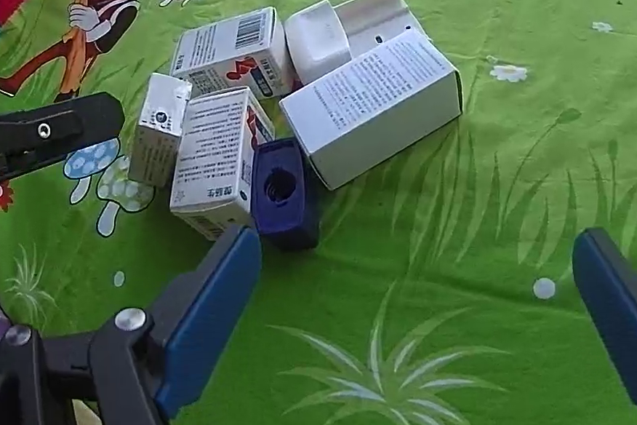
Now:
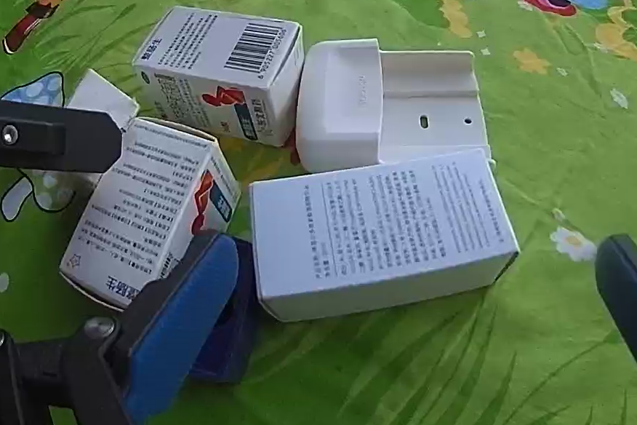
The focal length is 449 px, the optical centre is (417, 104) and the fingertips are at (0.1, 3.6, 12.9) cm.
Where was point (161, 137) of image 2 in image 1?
[211, 102]
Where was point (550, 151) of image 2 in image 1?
[472, 25]
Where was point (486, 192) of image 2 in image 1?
[424, 48]
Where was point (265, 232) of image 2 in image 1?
[298, 120]
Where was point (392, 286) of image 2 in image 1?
[388, 121]
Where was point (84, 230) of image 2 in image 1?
[180, 176]
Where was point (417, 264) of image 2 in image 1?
[396, 99]
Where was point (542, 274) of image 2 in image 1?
[493, 97]
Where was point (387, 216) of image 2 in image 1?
[369, 81]
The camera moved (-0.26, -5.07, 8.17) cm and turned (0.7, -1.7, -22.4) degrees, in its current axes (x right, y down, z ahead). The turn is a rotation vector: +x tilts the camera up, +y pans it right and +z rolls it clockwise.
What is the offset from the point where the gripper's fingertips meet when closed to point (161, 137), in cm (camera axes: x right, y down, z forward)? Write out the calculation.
In image 1: (211, 102)
Lens distortion: too large to triangulate
Depth by eye: about 14.1 cm
Right of the camera: about -9.2 cm
Down from the camera: about 1.2 cm
From the fingertips = (right, down, depth) - fingertips = (-9.2, 1.2, 14.1) - (0.1, 3.6, 12.9) = (-9.3, -2.4, 1.2) cm
Would the fingertips close on that exact spot? no
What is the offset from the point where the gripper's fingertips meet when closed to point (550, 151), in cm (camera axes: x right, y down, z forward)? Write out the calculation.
In image 1: (472, 25)
Lens distortion: small
Corrected for the turn = (472, 25) rotated by (-0.7, 1.7, 22.4) degrees = (510, 60)
Disparity in y = 60 - 151 = -91 px
Pixels from centre = 60 - 104 = -44 px
Depth = (focal length * move down - pixels from centre * move ahead) / disparity = (449 * (-5.07) - (-44) * 8.17) / (-91) = (-2276.43 - (-359.48)) / (-91) = -1916.95 / (-91) = 21.1 cm
Right of the camera: about 6.5 cm
Down from the camera: about 2.3 cm
From the fingertips = (right, down, depth) - fingertips = (6.5, 2.3, 21.1) - (0.1, 3.6, 12.9) = (6.4, -1.3, 8.2) cm
Would the fingertips close on that exact spot? no
